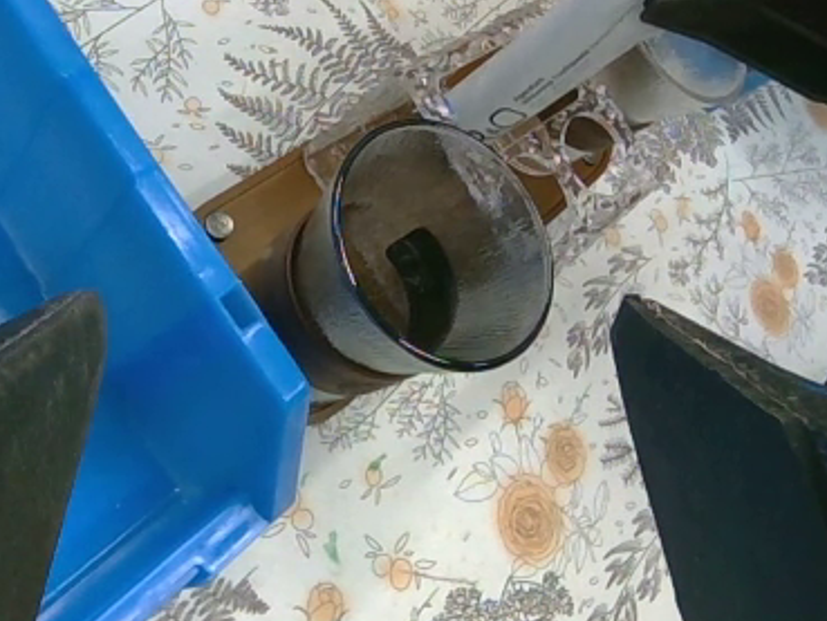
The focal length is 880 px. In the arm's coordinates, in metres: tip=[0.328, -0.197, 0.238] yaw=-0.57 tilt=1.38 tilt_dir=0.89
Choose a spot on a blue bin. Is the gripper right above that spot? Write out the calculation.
Blue bin: at (162, 292)
Going straight down, the gripper lands at: (54, 491)
Gap right in the picture ≈ 0.003 m
Gap up in the picture ≈ 0.047 m
Picture right, in the arm's axes = (cos(yaw), sin(yaw)) = (cos(-0.57), sin(-0.57)) = (0.842, -0.540)
Picture up, in the arm's axes = (-sin(yaw), cos(yaw)) = (0.540, 0.842)
Move = gap right × picture right + gap up × picture up = 0.003 × (0.842, -0.540) + 0.047 × (0.540, 0.842) = (0.028, 0.038) m
Goal = tip + move = (0.328, -0.197) + (0.028, 0.038) = (0.356, -0.159) m
Length of the move = √(0.028² + 0.038²) = 0.047 m
Lined up (within 0.02 m)? 0.047 ≥ 0.02, so no
